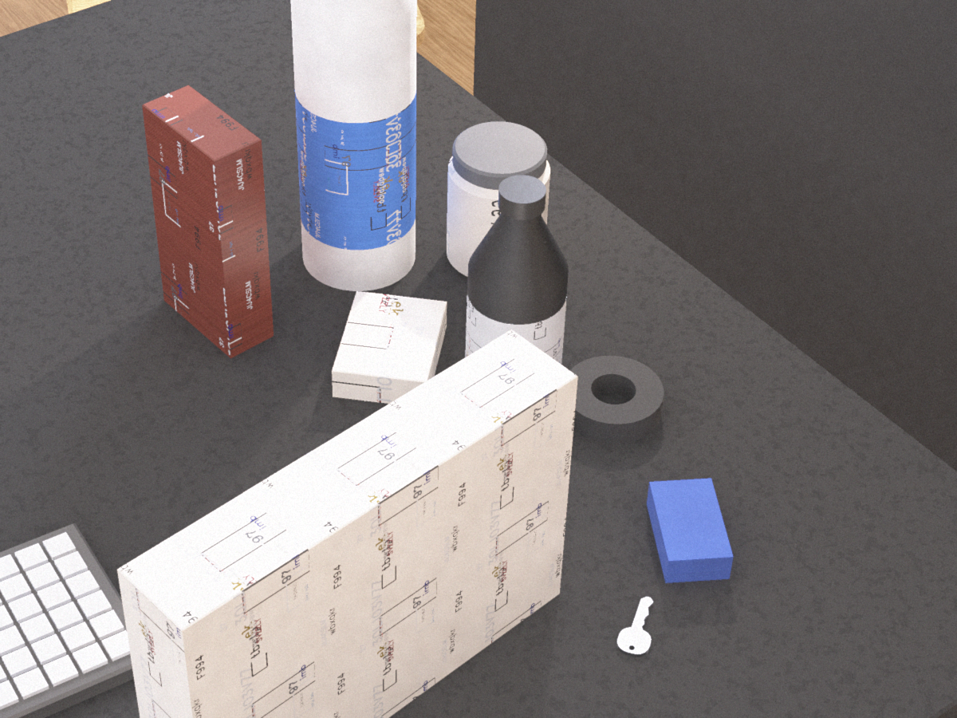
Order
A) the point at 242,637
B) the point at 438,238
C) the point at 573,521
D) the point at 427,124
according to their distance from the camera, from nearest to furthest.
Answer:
the point at 242,637, the point at 573,521, the point at 438,238, the point at 427,124

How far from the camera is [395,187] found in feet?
4.494

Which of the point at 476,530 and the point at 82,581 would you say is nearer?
the point at 476,530

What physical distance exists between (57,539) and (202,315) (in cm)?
23.2

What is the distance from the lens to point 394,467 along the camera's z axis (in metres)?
1.013

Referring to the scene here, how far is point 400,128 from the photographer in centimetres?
134.0

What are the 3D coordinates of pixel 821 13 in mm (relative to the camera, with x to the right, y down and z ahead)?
(294, -296, 1598)

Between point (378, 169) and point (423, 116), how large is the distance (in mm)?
260

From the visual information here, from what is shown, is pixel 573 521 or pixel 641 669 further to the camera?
pixel 573 521

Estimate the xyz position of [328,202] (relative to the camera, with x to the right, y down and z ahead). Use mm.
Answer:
(-110, -115, 1370)

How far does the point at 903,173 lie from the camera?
1.593 m

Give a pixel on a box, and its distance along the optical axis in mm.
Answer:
[388, 347], 1335 mm

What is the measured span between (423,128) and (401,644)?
61.6 cm

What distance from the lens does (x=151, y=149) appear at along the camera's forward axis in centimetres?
130.8

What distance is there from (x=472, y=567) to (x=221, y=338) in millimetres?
344

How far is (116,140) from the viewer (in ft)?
5.116

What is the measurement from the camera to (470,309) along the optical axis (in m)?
1.225

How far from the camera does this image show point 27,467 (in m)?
1.273
